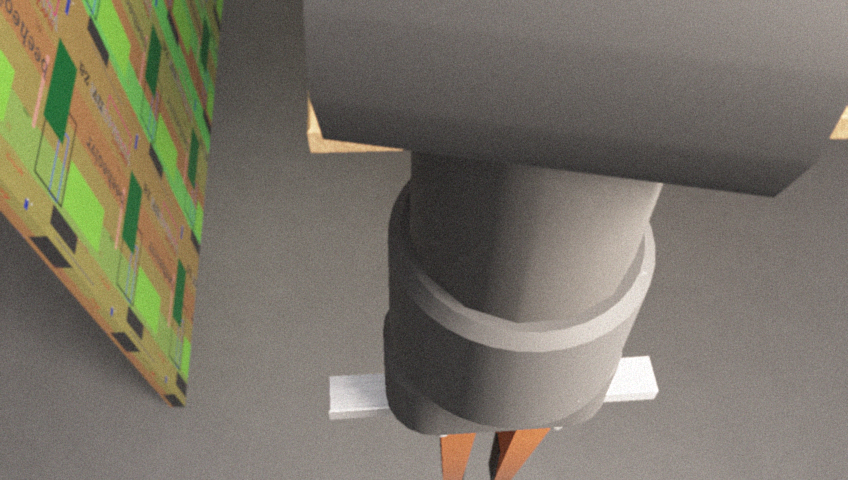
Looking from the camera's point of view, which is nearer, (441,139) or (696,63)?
(696,63)

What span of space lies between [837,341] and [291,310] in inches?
31.16

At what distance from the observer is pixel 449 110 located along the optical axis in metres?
0.120

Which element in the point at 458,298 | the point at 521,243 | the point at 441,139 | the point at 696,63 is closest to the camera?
the point at 696,63

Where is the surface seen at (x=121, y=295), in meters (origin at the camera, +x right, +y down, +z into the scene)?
(-0.324, 0.059, 0.891)

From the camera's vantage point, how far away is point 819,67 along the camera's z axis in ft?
0.349

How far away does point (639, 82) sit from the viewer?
0.112 m

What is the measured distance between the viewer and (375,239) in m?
1.268

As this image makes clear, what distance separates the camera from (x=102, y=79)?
853 millimetres

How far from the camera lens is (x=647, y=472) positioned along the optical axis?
3.639 ft

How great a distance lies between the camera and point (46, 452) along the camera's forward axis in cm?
110.8

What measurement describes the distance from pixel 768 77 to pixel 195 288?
1.179m

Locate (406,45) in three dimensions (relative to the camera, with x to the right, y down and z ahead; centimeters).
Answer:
(-0.2, -2.6, 11.2)

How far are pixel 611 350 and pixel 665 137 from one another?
8.4 centimetres

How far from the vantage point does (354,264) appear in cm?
124.7

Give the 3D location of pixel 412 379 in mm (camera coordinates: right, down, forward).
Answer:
(-3, 36, 212)

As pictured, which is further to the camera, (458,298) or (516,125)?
(458,298)

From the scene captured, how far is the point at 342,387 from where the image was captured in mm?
251

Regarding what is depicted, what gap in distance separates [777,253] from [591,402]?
114.9cm

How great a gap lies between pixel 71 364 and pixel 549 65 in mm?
1189

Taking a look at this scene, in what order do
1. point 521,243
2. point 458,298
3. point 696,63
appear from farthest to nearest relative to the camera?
point 458,298, point 521,243, point 696,63

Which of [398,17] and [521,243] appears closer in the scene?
[398,17]

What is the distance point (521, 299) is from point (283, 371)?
3.398 ft
